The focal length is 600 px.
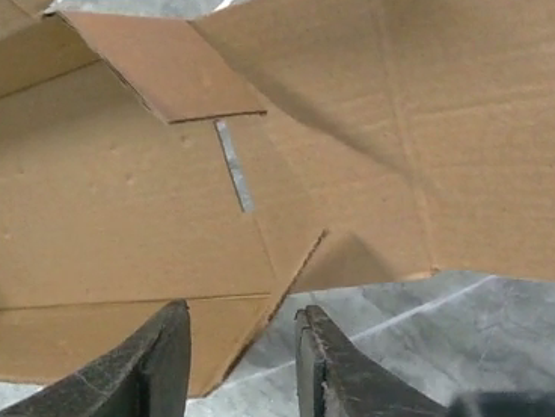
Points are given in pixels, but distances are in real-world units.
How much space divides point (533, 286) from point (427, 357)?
1.96 inches

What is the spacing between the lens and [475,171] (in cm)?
14.5

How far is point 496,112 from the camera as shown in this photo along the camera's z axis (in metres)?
0.137

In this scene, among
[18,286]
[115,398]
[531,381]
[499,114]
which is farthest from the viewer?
[18,286]

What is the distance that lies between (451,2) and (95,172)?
13.2 cm

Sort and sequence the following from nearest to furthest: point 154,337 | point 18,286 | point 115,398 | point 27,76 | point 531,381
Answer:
point 115,398 < point 154,337 < point 27,76 < point 531,381 < point 18,286

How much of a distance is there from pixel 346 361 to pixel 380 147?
7.2cm

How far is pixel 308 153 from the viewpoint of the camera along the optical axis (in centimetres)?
16.9

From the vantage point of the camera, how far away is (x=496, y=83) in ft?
0.440

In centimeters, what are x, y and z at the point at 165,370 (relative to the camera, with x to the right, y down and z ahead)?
(-2.2, 3.2, 11.4)

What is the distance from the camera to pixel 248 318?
0.184 metres

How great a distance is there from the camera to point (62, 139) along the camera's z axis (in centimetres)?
21.1

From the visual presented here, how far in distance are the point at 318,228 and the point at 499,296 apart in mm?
102

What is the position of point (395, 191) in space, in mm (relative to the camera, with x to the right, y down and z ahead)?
(32, -5, 161)

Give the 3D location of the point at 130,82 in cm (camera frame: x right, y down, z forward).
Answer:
(-3.1, -2.7, 12.7)

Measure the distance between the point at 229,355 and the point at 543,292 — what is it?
0.136 m

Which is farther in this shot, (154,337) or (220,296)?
(220,296)

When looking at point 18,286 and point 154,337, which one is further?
point 18,286

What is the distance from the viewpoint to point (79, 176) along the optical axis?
0.703 ft

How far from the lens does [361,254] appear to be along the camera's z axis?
17.3 cm

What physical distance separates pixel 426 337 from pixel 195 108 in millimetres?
150

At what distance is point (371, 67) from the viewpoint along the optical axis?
0.495 feet

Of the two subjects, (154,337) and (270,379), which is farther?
(270,379)
